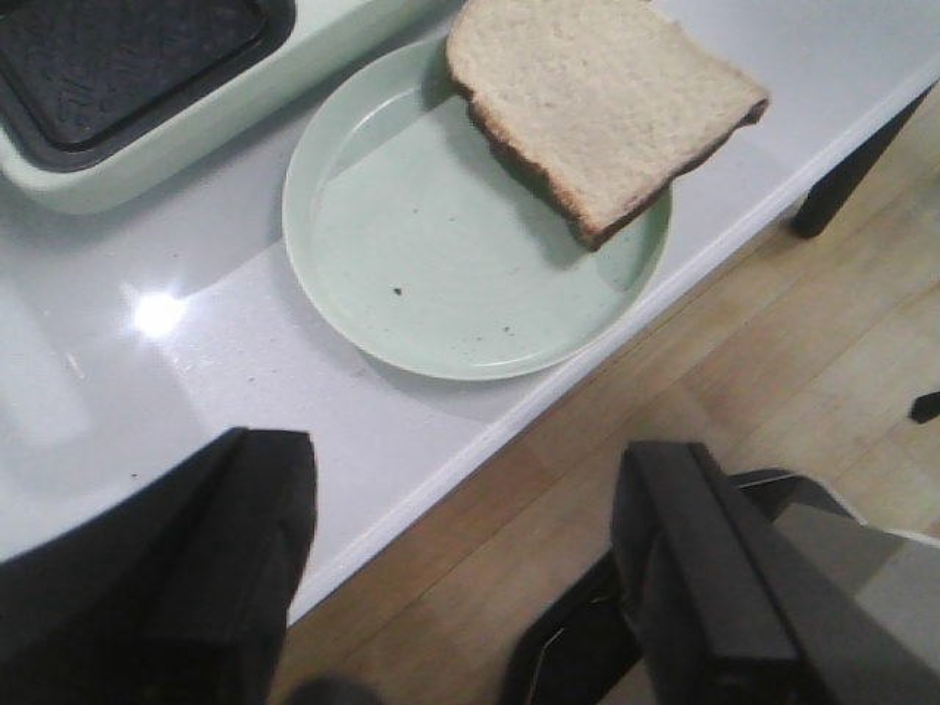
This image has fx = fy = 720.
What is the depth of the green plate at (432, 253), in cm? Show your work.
Real size ≈ 17.6 cm
Edges: (306, 130), (603, 331)
Size in the image = √((603 - 306)² + (331 - 130)²) = 359 px
Distance from the camera = focal length × real size / size in the image = 720 × 17.6 / 359 = 35.3 cm
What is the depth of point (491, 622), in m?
1.01
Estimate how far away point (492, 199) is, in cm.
36.2
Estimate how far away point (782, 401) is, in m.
1.11
